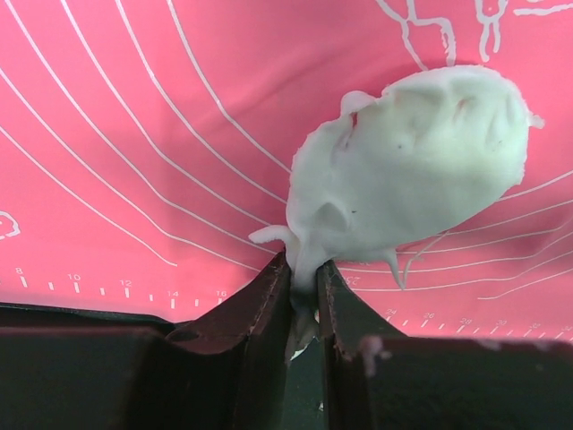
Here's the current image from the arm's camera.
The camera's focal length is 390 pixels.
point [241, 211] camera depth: 13.4cm
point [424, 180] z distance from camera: 11.3cm
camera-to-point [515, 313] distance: 17.6cm
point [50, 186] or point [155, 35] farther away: point [50, 186]
